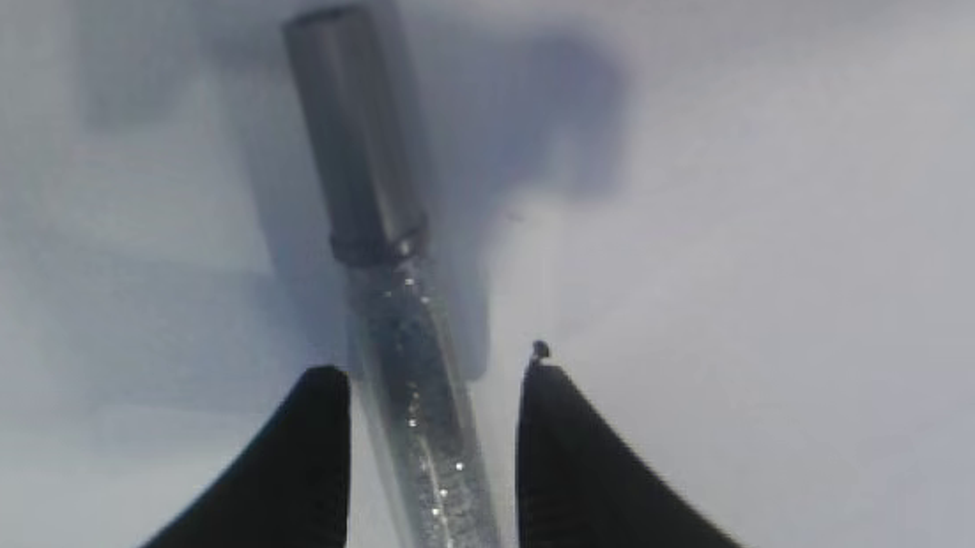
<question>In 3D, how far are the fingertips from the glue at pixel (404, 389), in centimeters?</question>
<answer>Estimated at 1 cm.</answer>
